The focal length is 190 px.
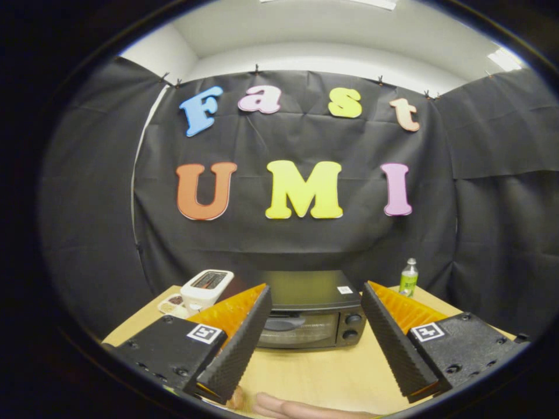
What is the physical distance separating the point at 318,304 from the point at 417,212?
0.82 meters

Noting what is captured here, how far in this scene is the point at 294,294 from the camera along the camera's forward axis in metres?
0.38

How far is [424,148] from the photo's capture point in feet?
2.72

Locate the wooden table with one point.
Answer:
(318,373)

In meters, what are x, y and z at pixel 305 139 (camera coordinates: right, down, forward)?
(0.114, -0.397, 0.876)

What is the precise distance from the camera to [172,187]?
843 millimetres

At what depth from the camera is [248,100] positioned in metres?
0.91

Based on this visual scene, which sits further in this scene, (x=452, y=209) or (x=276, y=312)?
(x=452, y=209)

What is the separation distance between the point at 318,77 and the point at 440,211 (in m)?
1.22

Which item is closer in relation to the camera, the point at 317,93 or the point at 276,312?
the point at 276,312

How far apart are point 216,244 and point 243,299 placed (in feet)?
2.38

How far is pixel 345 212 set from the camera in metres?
0.80

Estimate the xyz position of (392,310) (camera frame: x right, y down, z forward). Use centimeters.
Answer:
(6.3, 6.9, 8.3)

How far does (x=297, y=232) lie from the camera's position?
0.79 metres

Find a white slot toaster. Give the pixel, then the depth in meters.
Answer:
(206,288), 0.453 meters

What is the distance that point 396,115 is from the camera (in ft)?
2.92

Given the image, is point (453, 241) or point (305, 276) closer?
point (305, 276)

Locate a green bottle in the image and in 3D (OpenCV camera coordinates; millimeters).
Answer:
(408,278), at (411, 261, 479)

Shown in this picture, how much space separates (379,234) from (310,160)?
510 mm

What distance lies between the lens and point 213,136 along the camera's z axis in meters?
0.89

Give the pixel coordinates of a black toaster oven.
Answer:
(312, 314)
